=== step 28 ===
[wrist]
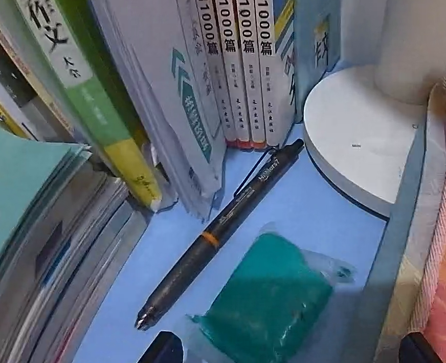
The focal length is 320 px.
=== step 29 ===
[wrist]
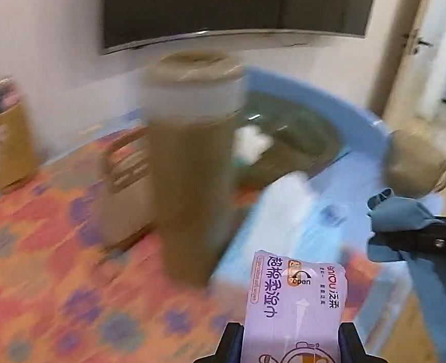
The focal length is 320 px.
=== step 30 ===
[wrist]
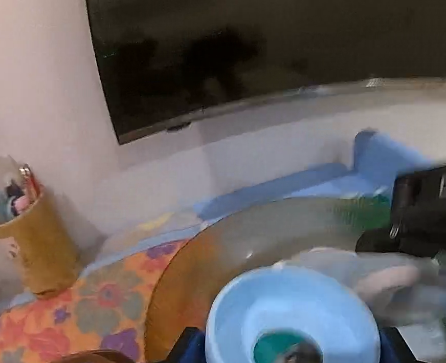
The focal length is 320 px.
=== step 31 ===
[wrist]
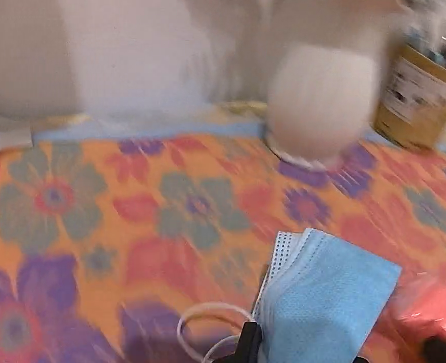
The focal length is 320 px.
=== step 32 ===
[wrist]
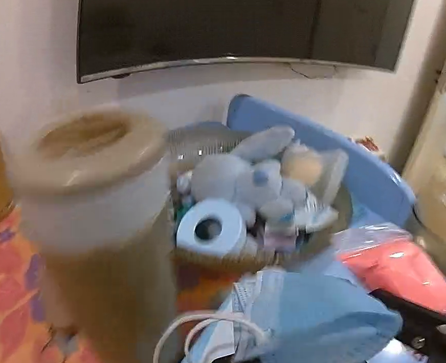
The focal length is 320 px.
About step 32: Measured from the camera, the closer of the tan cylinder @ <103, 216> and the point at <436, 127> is the tan cylinder @ <103, 216>.
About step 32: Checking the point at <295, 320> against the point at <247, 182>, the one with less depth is the point at <295, 320>.
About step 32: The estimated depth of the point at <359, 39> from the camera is 70.0 cm.
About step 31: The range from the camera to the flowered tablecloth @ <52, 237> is 18.8 cm.
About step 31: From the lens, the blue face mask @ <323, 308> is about 9.2 cm away.
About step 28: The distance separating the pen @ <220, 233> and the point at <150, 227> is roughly 4.3 cm.
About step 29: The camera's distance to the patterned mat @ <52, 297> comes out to 26.6 cm.
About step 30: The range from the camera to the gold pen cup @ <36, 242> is 32.9 cm.
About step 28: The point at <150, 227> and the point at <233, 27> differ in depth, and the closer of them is the point at <233, 27>.
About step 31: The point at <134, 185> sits 23.1 cm from the camera.
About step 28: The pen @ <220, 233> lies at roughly 15.4 cm from the camera.
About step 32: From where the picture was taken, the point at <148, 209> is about 12.0 cm away.
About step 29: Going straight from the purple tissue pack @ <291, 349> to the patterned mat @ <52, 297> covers 26.9 cm.
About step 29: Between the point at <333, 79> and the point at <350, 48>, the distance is 16.7 cm.
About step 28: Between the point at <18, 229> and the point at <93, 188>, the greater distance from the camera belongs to the point at <93, 188>.
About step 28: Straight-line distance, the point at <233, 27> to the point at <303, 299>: 12.4 cm.
